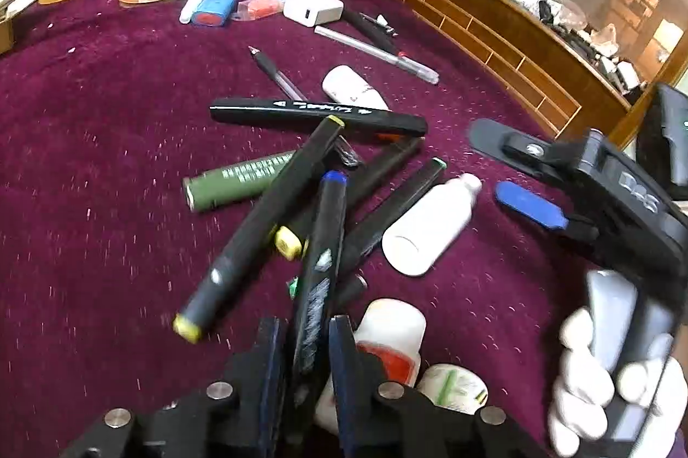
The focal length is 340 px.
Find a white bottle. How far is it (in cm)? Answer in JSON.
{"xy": [422, 234], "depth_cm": 16.9}
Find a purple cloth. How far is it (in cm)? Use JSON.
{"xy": [75, 138], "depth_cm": 18.3}
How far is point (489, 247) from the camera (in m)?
0.21
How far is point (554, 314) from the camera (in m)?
0.20
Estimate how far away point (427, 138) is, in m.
0.26
